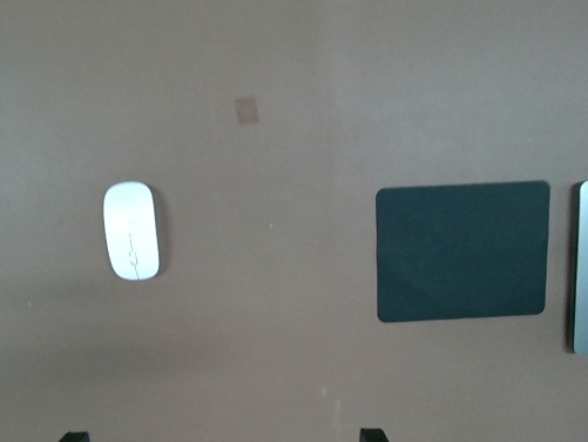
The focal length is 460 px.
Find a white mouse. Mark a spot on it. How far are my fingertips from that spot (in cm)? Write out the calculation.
Where the fingertips would meet: at (227, 438), depth: about 16.4 cm
White mouse: at (128, 201), depth: about 51.7 cm
Forward = object depth - fingertip depth = 51.7 - 16.4 = 35.3 cm
Right of the fingertips: about -13.5 cm
Down from the fingertips: about -13.5 cm
Distance = sqrt(forward^2 + right^2 + down^2) = sqrt(35.3^2 + (-13.5)^2 + (-13.5)^2) = 40.1 cm
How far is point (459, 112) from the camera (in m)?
0.508
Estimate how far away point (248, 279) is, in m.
0.543
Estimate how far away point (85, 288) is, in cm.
54.4
